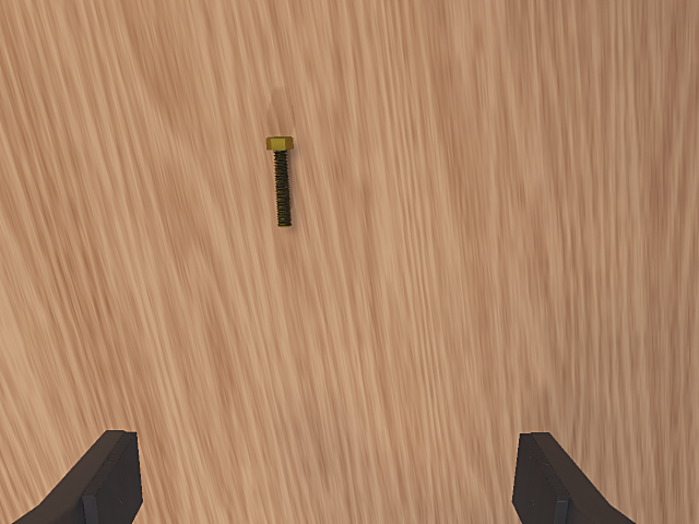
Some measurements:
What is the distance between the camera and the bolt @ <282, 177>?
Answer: 0.174 m.
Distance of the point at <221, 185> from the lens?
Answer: 0.181 m.
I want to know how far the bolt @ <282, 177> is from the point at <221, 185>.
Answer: 0.023 m.
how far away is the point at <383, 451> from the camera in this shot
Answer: 0.207 m.
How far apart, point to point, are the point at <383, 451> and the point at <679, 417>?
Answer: 0.115 m.
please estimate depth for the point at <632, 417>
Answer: 0.203 m.
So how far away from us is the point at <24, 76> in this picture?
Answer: 0.172 m.
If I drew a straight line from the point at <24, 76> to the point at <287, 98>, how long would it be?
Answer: 0.086 m.
